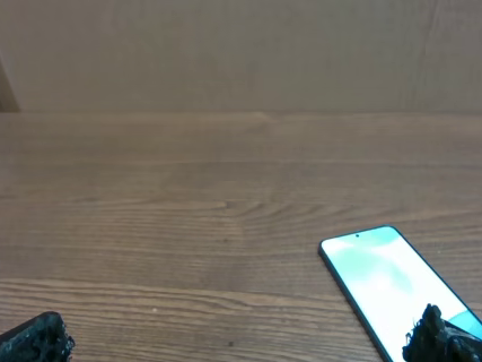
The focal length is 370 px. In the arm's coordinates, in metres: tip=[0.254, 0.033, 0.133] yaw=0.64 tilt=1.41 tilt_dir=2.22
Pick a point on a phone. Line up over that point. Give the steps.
Phone: at (388, 281)
Spot straight below the gripper: below the picture
Gap right in the picture ≈ 0.108 m
Gap up in the picture ≈ 0.139 m
Picture right, in the arm's axes = (cos(yaw), sin(yaw)) = (cos(0.64), sin(0.64)) = (0.802, 0.597)
Picture up, in the arm's axes = (-sin(yaw), cos(yaw)) = (-0.597, 0.802)
Move = gap right * picture right + gap up * picture up = 0.108 * (0.802, 0.597) + 0.139 * (-0.597, 0.802) = (0.004, 0.176) m
Target = tip + move = (0.254, 0.033) + (0.004, 0.176) = (0.258, 0.209) m
Distance to move = sqrt(0.004^2 + 0.176^2) = 0.176 m
Lined up before moving (within 0.02 m)? 0.176 >= 0.02, so no
